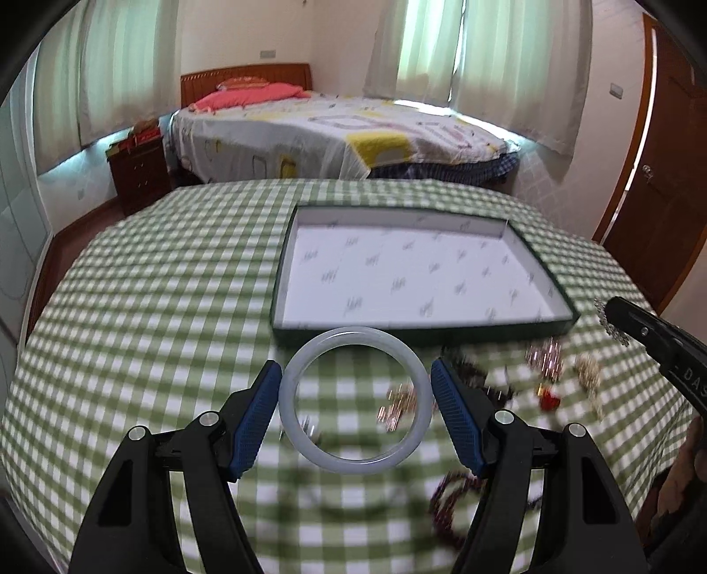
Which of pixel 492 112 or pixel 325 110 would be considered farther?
pixel 492 112

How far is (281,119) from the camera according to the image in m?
0.695

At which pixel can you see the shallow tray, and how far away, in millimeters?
(424, 329), 214 millimeters

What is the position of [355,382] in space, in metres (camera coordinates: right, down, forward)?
(-0.001, 0.070, 0.210)

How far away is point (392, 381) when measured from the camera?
0.213 meters

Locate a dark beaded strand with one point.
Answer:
(455, 495)

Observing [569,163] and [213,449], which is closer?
[213,449]

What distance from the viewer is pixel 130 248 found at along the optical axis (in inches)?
12.39

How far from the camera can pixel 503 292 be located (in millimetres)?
303

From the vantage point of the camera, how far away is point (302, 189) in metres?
0.464

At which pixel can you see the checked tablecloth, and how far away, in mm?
[155, 309], 239 mm

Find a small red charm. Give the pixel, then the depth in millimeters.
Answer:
(549, 400), 189 millimeters

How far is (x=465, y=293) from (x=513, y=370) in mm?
105

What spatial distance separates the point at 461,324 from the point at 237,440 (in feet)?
0.637

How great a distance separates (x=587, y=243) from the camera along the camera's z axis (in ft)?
1.553

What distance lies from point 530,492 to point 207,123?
1.643 metres

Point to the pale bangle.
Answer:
(354, 400)

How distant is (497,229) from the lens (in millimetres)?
388

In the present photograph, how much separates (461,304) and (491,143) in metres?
1.343

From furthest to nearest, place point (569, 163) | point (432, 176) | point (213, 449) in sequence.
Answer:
point (569, 163) > point (432, 176) > point (213, 449)

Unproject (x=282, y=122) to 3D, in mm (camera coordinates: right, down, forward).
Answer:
(-220, -509, 660)

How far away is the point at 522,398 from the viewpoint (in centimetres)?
20.2
